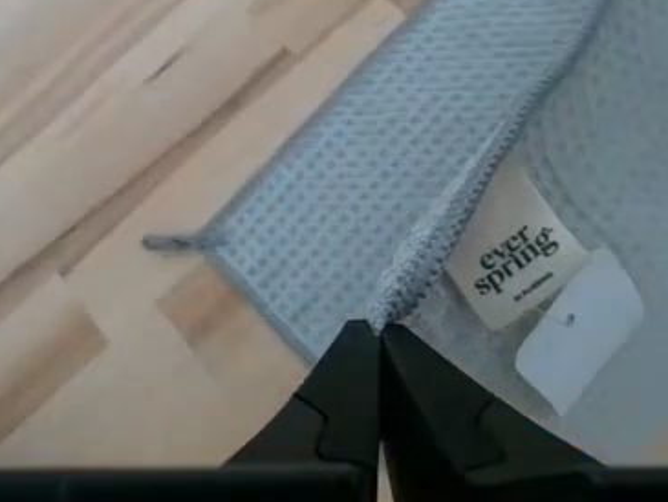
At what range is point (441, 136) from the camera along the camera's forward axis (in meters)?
0.27

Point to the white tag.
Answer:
[538,284]

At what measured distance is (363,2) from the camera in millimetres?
286

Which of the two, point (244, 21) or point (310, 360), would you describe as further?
point (244, 21)

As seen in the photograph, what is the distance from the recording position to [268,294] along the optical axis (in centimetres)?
26.7

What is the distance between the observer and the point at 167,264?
0.28 m

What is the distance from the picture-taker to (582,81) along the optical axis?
26.0 cm

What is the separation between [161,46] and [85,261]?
0.375ft

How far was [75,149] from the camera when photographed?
0.970 ft

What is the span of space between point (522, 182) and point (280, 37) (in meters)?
0.14

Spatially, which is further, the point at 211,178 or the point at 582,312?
the point at 211,178

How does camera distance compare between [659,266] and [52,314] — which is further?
[52,314]

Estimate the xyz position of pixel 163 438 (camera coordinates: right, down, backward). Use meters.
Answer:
(-0.076, 0.084, -0.263)

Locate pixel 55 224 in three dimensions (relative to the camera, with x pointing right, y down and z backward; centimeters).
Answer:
(-13.8, -1.3, -29.0)

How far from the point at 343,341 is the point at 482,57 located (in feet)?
0.70

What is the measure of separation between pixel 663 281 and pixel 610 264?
0.02m

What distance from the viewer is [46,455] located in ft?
0.89

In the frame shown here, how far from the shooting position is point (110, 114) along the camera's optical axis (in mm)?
296
